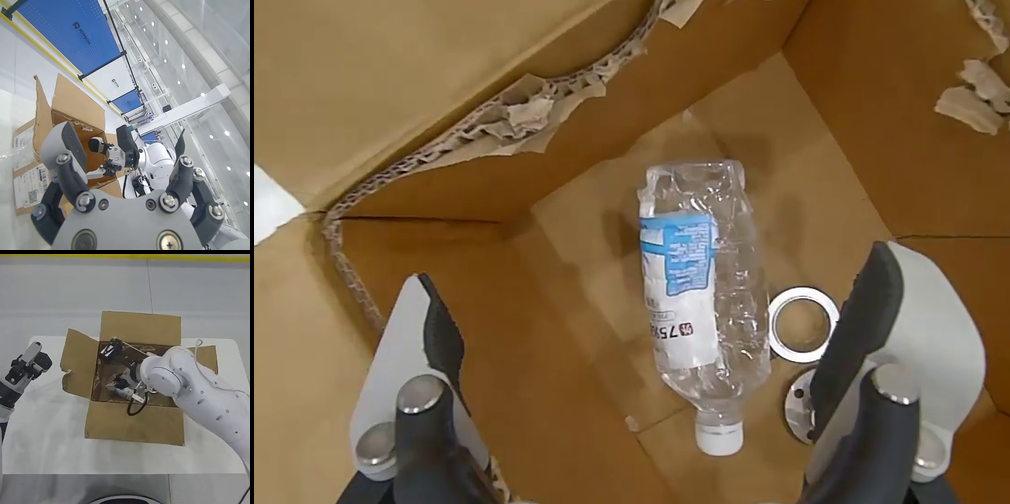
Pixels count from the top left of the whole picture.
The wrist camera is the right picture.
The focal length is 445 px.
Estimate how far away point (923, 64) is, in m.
0.18
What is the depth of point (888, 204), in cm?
27.4
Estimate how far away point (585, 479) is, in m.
0.21
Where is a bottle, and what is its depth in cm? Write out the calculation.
Pixel: (697, 312)
Opposite edges: (684, 161), (732, 455)
Span in the image = √((732 - 684)² + (455 - 161)²) = 298 px
True span ≈ 17.6 cm
Distance from the camera = focal length · true span / span in the image = 445 · 17.6 / 298 = 26.3 cm
